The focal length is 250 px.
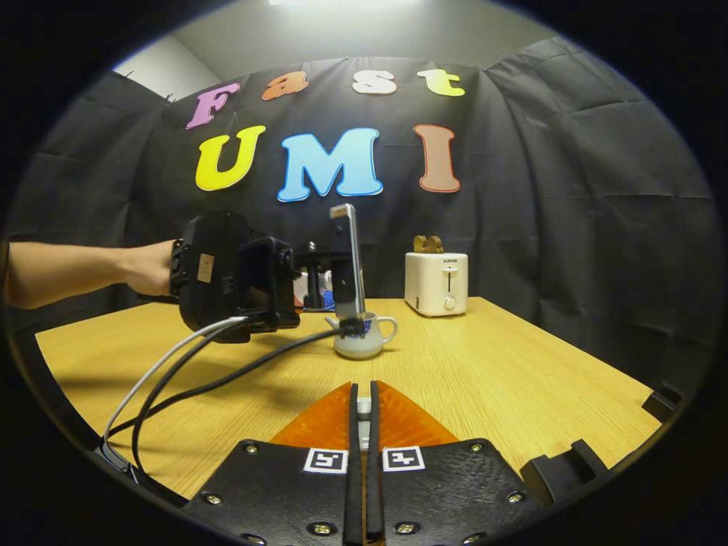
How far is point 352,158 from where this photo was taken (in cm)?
71.9

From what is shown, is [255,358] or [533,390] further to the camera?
[255,358]

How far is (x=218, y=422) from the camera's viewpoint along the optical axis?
16.2 centimetres

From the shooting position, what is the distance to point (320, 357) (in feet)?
1.142

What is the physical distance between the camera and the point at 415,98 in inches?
27.27

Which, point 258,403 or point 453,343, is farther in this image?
point 453,343

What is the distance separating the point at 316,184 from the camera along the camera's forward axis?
28.67 inches

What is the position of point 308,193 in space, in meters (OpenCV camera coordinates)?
(-0.179, -0.291, 0.732)

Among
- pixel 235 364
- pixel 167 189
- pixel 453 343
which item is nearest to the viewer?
pixel 235 364

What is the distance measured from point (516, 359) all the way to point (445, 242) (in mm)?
531

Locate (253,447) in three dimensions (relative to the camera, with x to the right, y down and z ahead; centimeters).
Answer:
(-4.0, 7.1, 5.9)

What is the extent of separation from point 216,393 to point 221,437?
88mm

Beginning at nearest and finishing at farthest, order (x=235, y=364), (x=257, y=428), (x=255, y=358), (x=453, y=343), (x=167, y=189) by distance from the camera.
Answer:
(x=257, y=428), (x=235, y=364), (x=255, y=358), (x=453, y=343), (x=167, y=189)

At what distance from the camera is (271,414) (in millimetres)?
193

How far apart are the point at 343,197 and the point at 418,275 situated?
37.4 cm

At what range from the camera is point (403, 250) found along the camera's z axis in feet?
2.456

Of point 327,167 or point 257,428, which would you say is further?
point 327,167

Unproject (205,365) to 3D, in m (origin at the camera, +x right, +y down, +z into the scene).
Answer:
(-0.237, 0.155, 0.282)

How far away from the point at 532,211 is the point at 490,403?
70.1cm

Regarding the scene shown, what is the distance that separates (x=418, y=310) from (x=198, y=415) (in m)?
0.507

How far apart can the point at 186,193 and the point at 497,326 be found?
3.663 feet

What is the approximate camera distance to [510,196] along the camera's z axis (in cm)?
67.2

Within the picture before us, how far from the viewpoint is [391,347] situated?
38.0cm
